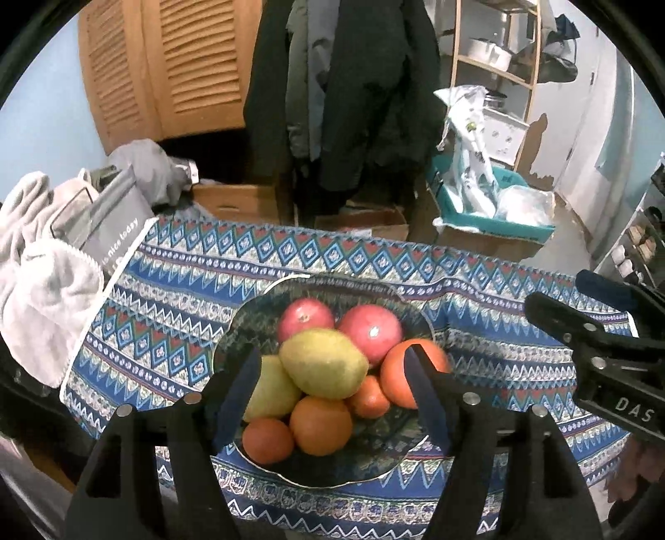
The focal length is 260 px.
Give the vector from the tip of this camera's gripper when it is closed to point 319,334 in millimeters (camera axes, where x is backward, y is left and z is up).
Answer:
(-85, 9, -12)

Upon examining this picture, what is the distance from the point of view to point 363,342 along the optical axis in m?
0.243

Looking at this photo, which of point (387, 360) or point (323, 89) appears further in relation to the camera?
point (323, 89)

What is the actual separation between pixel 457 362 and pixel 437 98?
0.554m

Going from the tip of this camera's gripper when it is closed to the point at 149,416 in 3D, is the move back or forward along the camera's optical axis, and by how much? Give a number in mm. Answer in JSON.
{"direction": "back", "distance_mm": 70}

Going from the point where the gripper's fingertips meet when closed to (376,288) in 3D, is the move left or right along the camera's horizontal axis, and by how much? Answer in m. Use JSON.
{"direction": "right", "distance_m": 0.055}

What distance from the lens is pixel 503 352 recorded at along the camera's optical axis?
0.282 metres

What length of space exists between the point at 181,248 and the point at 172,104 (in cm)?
53.7

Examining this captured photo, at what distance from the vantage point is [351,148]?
19.84 inches

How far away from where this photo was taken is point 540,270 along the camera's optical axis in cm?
35.3

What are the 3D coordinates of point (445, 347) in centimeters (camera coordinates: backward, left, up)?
(-27.3, -13.5, -7.9)

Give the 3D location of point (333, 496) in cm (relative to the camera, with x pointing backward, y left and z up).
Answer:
(-18.6, -0.3, -21.6)

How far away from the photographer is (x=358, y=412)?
22.6cm

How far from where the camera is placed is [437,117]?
468 mm

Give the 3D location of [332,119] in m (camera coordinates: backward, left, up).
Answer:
(-0.454, -0.004, 0.332)

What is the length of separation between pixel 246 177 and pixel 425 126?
604mm

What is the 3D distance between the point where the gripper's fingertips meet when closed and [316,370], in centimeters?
7.9

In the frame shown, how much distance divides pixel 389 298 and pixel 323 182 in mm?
374

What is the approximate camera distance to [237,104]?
53.3 centimetres

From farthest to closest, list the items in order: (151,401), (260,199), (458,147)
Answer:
(260,199) → (458,147) → (151,401)

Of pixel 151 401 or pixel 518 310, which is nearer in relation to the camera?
pixel 151 401

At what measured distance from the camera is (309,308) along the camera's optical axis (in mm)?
277

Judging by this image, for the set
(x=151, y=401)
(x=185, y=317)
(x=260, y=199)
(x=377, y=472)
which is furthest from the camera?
(x=260, y=199)

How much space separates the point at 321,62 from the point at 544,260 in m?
1.234

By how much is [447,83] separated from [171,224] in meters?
0.781

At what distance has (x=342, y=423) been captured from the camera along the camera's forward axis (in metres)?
0.208

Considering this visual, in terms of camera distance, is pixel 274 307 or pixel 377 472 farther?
pixel 274 307
